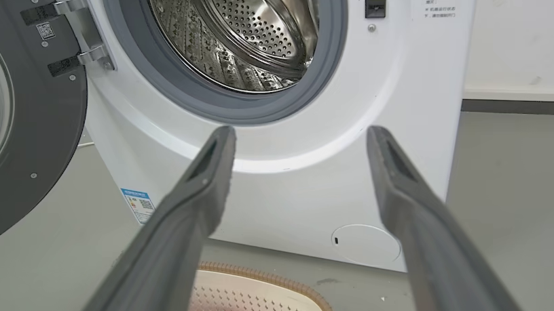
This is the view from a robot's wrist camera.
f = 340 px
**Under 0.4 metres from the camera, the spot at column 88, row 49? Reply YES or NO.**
NO

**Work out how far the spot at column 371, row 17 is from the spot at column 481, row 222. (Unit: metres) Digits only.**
0.545

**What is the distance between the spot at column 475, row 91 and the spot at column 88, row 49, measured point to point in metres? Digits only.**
0.965

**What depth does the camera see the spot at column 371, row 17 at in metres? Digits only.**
0.354

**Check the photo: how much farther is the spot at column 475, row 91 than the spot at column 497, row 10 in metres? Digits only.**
0.146

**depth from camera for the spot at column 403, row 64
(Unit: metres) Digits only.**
0.359

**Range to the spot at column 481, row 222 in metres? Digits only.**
0.688

